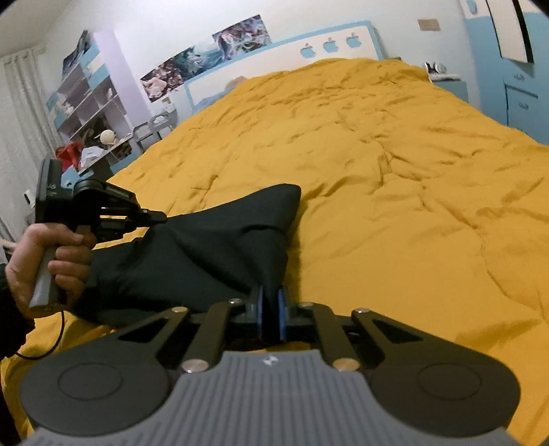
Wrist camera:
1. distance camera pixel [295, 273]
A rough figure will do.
9 inches
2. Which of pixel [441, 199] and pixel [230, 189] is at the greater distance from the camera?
Pixel [230, 189]
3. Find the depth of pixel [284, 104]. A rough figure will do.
46 inches
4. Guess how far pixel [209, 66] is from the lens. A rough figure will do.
74 inches
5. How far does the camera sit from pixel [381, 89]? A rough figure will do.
34 inches
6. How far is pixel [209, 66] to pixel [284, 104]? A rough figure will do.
48 inches
